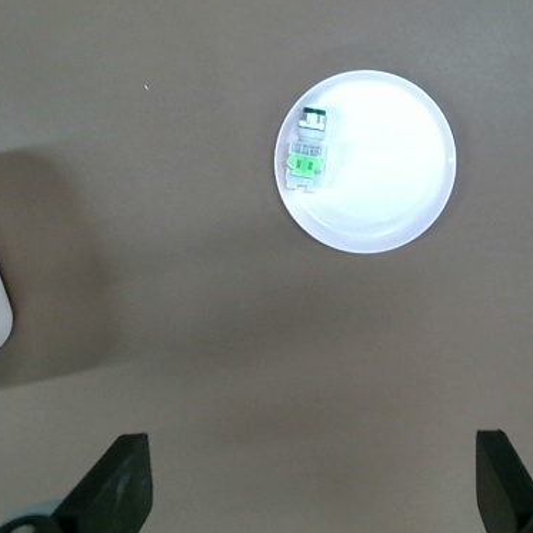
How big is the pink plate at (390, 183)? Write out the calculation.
Real size ≈ 18.7 cm
Edges: (365, 70), (365, 253)
Size in pixels = 253 - 70 = 183 px
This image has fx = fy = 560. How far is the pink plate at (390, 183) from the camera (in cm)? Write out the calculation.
Depth = focal length × real size / size in pixels = 560 × 18.7 / 183 = 57.2 cm
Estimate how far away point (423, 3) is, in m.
0.550
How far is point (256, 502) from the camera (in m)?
0.656
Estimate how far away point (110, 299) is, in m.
0.616
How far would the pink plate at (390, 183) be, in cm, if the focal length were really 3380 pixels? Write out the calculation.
Depth = focal length × real size / size in pixels = 3380 × 18.7 / 183 = 345.4 cm
